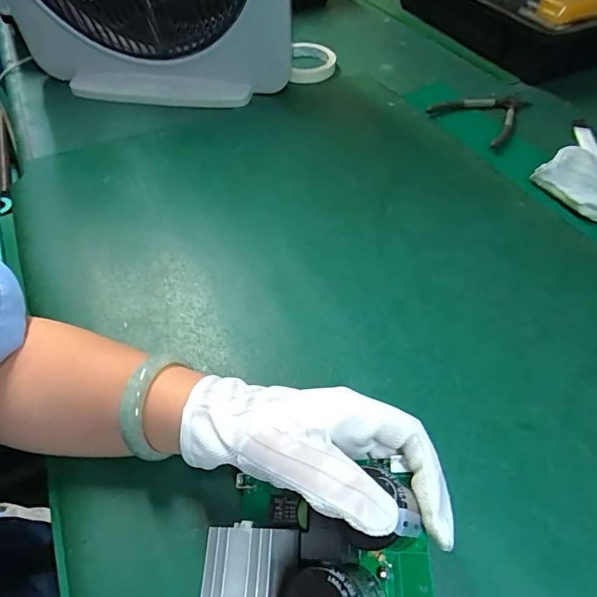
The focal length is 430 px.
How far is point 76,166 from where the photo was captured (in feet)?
1.652

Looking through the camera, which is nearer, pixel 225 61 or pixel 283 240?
pixel 283 240

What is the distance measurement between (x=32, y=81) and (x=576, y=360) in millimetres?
760

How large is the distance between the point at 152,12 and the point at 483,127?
0.441 metres

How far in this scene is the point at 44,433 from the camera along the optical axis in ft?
0.927

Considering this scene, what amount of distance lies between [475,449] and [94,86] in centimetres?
64.5

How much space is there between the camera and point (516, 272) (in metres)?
0.413

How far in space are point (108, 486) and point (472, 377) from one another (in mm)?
284

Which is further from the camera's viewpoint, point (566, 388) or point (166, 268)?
point (166, 268)

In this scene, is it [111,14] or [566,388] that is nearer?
[566,388]

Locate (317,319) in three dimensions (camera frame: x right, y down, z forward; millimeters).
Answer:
(16, 19, 378)

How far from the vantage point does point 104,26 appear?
1.781ft

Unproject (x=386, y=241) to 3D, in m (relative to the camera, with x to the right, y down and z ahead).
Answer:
(0.091, -0.059, 0.441)

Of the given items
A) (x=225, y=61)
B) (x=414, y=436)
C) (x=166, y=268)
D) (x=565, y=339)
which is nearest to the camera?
(x=414, y=436)

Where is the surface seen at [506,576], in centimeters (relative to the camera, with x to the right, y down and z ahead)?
(12.8, 17.2, 26.3)

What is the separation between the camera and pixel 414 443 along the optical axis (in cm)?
22.9

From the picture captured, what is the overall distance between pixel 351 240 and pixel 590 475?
0.278m

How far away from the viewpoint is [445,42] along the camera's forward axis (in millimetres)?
701

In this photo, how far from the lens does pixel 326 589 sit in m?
0.184

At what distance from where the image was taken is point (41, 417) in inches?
10.91

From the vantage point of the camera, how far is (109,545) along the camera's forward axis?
0.271m

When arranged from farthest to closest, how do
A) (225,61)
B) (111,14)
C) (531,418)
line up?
(225,61) → (111,14) → (531,418)

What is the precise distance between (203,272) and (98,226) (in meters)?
0.136
